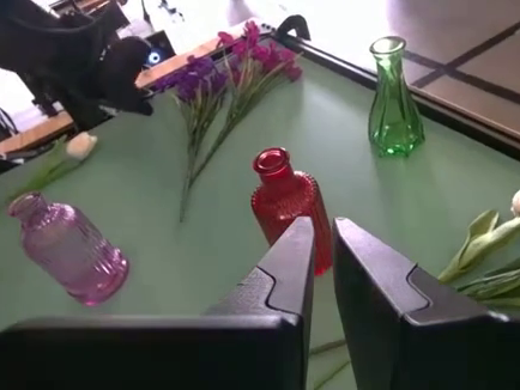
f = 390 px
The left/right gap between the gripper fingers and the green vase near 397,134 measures 11cm to the right.
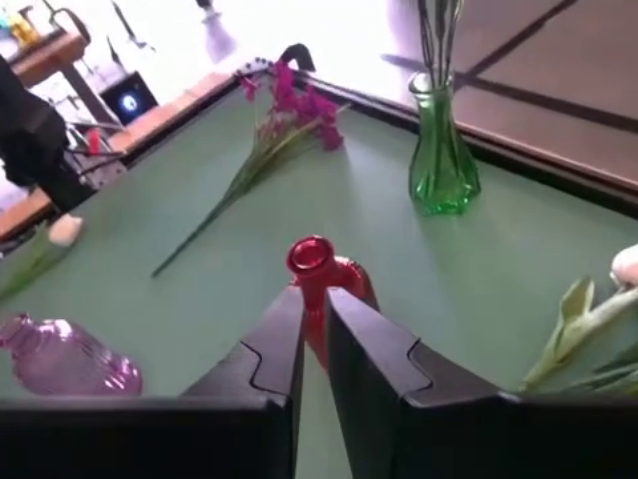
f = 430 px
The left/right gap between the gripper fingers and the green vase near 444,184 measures 14cm to the right.
